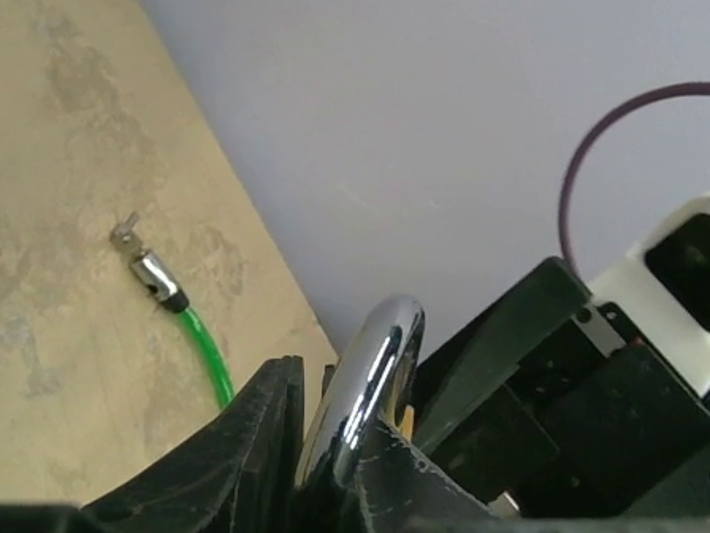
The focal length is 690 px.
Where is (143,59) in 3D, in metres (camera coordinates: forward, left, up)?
(0.646, 0.202, 0.197)

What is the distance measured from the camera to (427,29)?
67.3 centimetres

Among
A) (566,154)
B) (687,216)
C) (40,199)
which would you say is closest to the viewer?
(687,216)

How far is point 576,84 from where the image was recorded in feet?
2.186

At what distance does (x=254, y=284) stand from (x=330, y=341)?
0.156 meters

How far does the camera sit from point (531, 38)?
65.6cm

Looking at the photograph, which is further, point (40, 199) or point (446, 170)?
point (446, 170)

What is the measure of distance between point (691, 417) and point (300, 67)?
1.892ft

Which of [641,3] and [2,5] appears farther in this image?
[641,3]

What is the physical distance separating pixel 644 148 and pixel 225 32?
1.464ft

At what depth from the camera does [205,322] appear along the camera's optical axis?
61.3 centimetres

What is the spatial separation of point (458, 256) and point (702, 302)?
0.531 m

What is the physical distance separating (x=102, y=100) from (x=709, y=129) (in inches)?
22.11

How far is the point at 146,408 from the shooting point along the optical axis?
20.36 inches

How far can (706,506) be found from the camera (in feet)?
0.758

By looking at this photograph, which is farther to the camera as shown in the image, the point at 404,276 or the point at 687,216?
the point at 404,276

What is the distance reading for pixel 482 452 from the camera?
0.832 feet

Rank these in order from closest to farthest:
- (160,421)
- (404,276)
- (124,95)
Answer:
(160,421) < (124,95) < (404,276)

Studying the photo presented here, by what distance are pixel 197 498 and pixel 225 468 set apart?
1.0 cm

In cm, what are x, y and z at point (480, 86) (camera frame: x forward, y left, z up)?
(68.8, -12.7, 18.1)

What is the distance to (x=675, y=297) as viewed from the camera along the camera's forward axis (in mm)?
256

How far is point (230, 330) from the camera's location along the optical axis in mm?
647

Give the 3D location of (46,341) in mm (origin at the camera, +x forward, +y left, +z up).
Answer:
(453, 206, -50)
